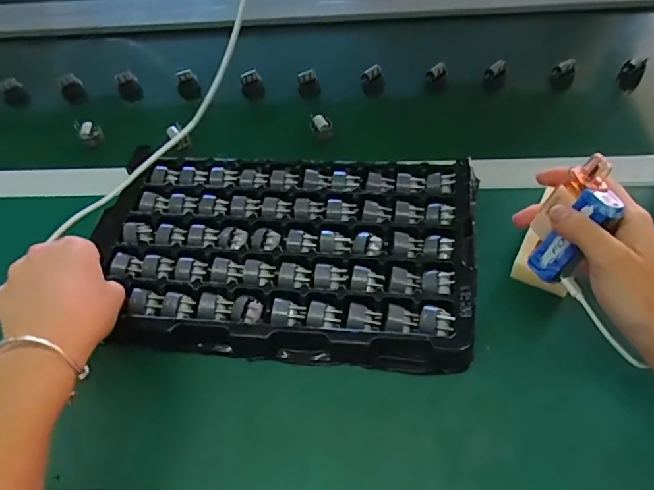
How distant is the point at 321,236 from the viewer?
0.458 metres

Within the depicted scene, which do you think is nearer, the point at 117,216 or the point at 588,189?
the point at 588,189

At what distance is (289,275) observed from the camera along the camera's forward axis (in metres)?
0.440

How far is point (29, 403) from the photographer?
306 mm

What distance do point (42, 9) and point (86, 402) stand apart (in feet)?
4.739

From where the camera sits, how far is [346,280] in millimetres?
431

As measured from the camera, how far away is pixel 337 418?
1.345 feet

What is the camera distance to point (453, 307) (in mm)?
396

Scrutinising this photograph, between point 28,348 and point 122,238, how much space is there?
18.0 centimetres

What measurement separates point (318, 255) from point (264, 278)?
5.3 centimetres

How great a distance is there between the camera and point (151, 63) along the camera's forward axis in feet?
4.385

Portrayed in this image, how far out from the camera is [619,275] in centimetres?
30.5

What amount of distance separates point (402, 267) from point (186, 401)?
0.740 ft

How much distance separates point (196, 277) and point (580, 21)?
870 mm

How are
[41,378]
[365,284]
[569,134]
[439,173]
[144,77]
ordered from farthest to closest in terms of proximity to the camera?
[144,77], [569,134], [439,173], [365,284], [41,378]

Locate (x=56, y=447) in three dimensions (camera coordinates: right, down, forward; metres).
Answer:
(-0.215, 0.162, 0.406)

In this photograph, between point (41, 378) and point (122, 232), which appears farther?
point (122, 232)

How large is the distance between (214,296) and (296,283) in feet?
0.239

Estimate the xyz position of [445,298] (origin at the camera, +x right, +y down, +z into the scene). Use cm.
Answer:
(10.2, 4.5, 40.6)

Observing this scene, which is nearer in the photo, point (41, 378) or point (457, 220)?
point (41, 378)

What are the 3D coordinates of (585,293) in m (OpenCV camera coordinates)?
(0.191, 0.036, 0.343)

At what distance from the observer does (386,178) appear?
1.614ft

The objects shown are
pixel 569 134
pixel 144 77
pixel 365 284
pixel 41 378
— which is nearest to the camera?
pixel 41 378
